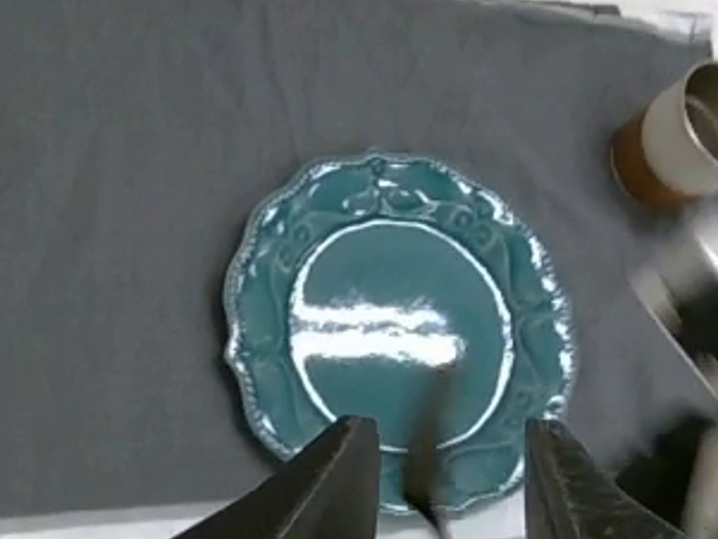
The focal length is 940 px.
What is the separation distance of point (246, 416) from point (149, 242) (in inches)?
3.92

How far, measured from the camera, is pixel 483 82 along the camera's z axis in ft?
1.927

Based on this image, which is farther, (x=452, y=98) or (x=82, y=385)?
(x=452, y=98)

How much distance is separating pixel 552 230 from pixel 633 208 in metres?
0.070

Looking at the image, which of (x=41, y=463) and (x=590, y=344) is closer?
(x=41, y=463)

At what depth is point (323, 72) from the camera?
54.7cm

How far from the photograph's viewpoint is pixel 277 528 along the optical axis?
0.096m

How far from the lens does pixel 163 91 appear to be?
0.509 metres

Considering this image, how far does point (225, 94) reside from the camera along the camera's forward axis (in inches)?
20.52

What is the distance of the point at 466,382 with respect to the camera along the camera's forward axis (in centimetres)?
52.0

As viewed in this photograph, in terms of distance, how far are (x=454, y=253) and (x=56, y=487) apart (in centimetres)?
24.4

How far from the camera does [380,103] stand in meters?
0.555

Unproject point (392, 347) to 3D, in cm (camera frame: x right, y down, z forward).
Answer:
(1.9, 4.3, 51.1)

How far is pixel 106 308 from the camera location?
46.4cm

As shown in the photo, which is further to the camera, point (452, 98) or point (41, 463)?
point (452, 98)

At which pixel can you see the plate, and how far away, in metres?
(404, 332), 0.516 metres

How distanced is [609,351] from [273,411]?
218 millimetres

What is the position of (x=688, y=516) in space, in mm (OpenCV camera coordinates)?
(81, 61, 218)
